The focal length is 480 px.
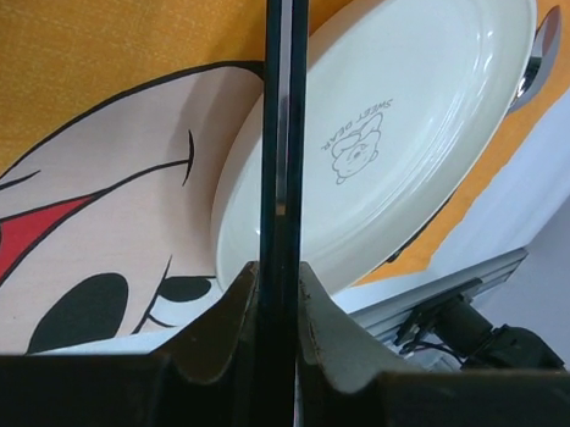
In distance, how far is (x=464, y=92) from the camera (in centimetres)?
26.7

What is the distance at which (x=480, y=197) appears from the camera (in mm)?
458

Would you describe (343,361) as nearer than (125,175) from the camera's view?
Yes

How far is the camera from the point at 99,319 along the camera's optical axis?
208mm

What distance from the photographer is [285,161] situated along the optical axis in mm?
100

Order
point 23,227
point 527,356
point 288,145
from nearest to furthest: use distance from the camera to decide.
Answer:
point 288,145 → point 23,227 → point 527,356

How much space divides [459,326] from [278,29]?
607 mm

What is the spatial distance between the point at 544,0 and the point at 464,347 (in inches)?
18.21

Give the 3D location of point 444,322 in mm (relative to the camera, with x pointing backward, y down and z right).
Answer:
(-641, 146, 213)

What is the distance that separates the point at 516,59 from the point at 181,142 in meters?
0.186

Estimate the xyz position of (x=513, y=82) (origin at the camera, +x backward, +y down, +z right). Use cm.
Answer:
(-26.3, -7.2, 12.5)

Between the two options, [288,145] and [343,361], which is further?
[288,145]

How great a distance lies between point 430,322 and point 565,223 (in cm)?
37.6

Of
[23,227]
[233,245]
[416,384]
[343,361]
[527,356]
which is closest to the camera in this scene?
[416,384]

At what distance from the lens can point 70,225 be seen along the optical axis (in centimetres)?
16.4

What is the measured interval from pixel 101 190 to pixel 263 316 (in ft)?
0.294

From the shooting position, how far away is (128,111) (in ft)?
0.490

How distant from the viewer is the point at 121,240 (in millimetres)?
185

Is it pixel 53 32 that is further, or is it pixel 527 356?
pixel 527 356

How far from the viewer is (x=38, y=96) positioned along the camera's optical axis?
12.8cm

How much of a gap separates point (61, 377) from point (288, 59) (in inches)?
3.20

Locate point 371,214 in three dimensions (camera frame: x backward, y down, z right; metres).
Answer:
(-0.304, 0.000, 0.055)

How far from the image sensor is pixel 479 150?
0.977 ft
